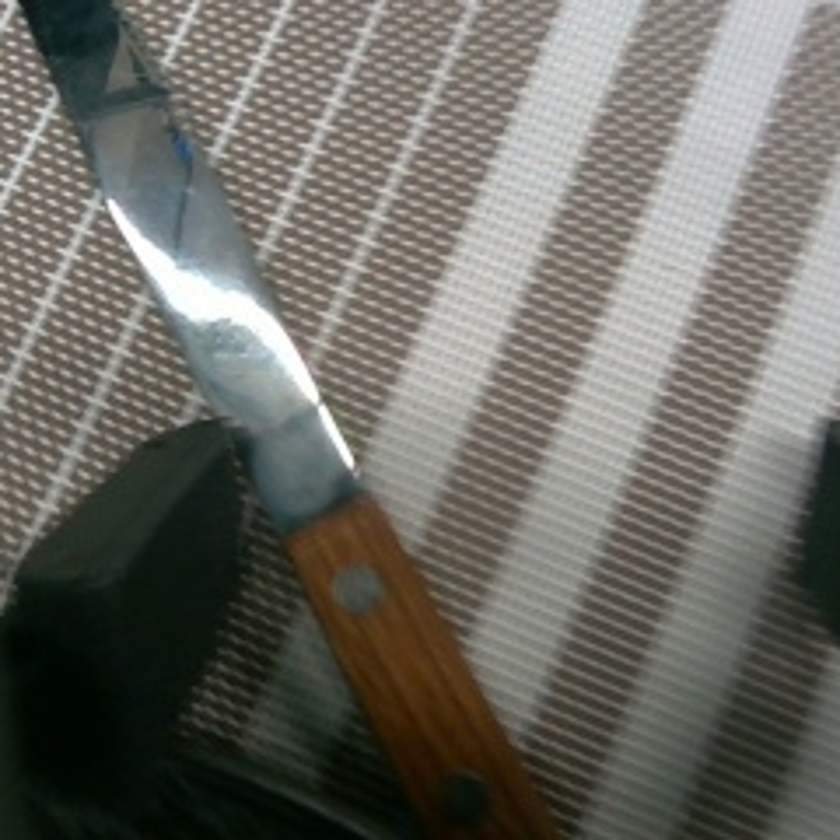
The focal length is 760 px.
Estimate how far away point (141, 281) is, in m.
0.107
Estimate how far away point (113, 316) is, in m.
0.107
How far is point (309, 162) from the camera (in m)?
0.109
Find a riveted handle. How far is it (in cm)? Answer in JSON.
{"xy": [442, 740], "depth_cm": 8.0}
